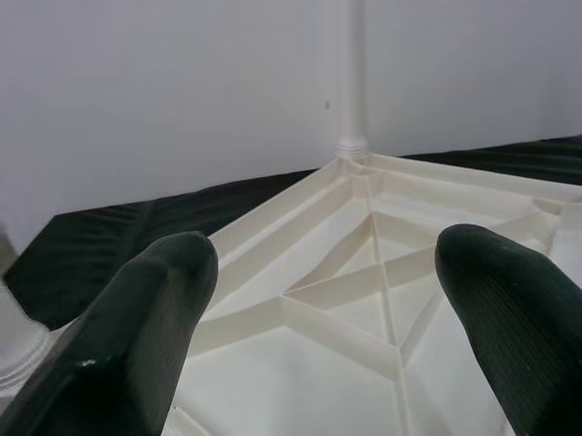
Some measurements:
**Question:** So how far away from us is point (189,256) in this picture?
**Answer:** Estimated at 8.6 cm.

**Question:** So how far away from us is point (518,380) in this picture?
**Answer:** Estimated at 6.9 cm.

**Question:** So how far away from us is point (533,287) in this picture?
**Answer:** Estimated at 6.7 cm.

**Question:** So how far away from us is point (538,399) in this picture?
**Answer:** Estimated at 6.3 cm.

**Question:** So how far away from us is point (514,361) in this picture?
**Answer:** Estimated at 6.9 cm.

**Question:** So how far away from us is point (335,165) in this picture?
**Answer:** Estimated at 48.5 cm.

